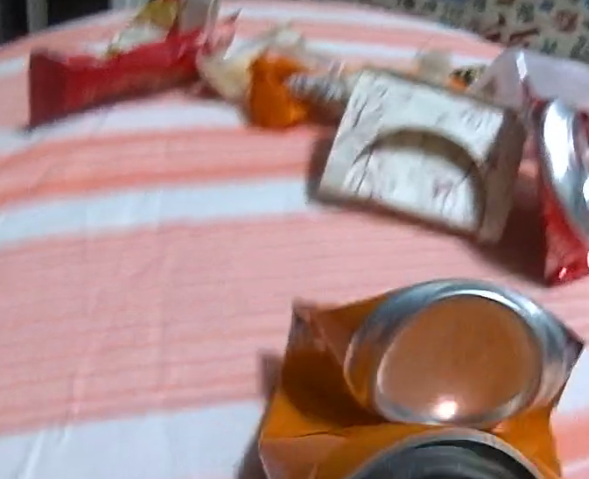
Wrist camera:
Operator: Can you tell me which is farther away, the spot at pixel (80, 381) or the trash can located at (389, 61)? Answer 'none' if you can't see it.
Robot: none
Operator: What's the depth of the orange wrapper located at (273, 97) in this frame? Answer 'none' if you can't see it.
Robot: The orange wrapper located at (273, 97) sits about 26.5 cm away.
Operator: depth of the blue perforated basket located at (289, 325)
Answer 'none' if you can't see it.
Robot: none
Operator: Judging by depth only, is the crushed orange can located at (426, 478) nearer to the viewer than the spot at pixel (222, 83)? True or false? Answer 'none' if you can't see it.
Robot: true
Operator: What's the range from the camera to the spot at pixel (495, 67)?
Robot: Somewhere near 26.0 cm.
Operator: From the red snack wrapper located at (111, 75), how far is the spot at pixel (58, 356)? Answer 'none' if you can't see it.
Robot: My estimate is 15.8 cm.
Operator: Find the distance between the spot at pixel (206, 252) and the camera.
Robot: Roughly 20.2 cm from the viewpoint.
